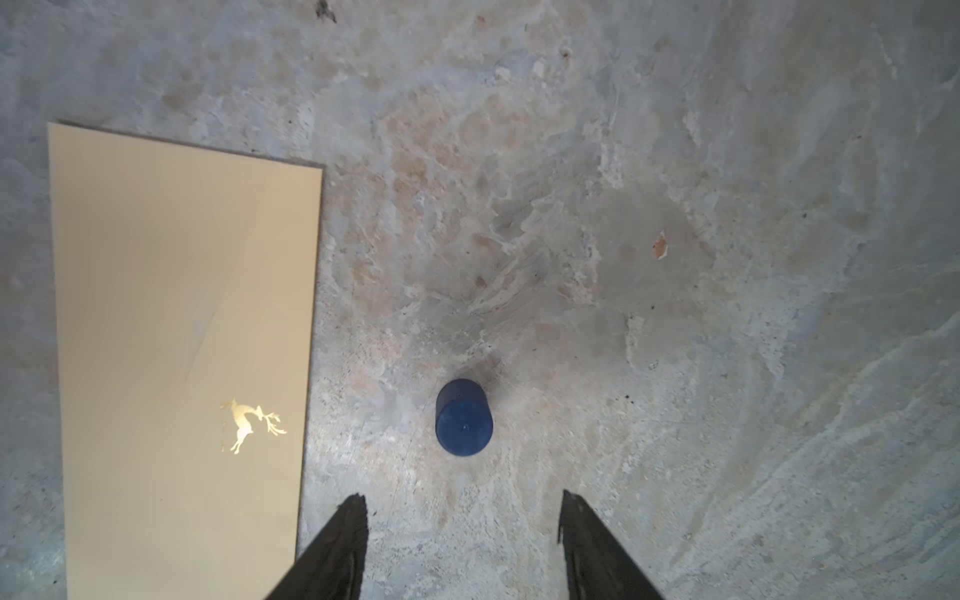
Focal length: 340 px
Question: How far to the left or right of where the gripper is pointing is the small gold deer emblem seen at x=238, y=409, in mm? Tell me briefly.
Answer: 104 mm to the left, roughly.

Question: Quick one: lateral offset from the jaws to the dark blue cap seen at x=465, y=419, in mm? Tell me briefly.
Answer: Around 3 mm to the right.

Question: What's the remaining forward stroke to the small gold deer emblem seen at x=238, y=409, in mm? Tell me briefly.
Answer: 65 mm in the pointing direction.

